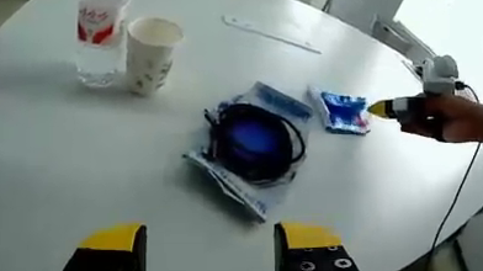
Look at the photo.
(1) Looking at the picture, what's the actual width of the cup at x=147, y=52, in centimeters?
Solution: Roughly 5.0 centimeters.
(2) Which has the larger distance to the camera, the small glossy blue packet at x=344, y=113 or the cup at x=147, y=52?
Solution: The small glossy blue packet.
